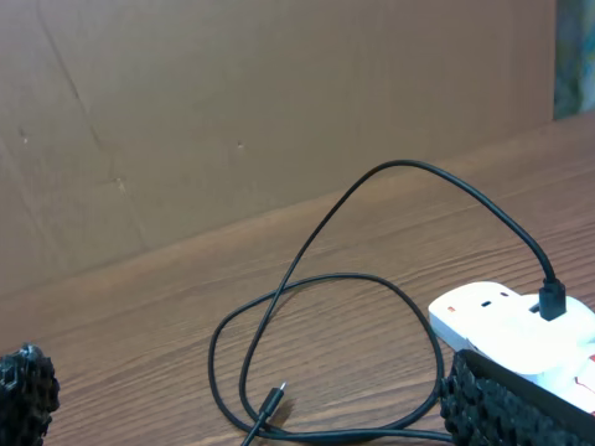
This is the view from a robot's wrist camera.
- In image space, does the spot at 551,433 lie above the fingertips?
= no
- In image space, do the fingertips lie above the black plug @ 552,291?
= no
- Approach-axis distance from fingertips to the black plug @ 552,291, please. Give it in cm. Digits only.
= 12
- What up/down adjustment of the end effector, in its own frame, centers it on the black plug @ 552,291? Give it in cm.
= 6 down
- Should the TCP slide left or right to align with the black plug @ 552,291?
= right
